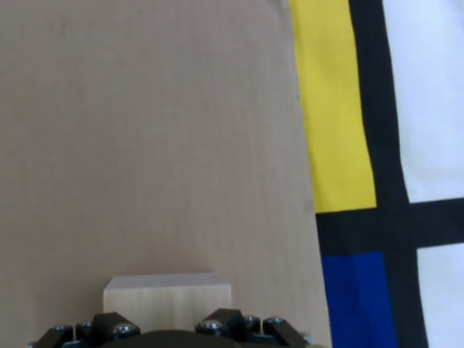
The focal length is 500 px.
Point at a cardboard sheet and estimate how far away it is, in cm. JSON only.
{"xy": [74, 119], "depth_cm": 29.4}
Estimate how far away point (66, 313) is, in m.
0.285
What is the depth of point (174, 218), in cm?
29.1
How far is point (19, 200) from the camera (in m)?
0.289
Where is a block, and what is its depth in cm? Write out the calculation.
Location: (162, 301)
Endpoints: (104, 305), (231, 300)
Size in pixels = √((231 - 104)² + (305 - 300)²) = 127 px
Real size ≈ 5.2 cm
Distance = focal length · real size / size in pixels = 500 · 5.2 / 127 = 20.5 cm
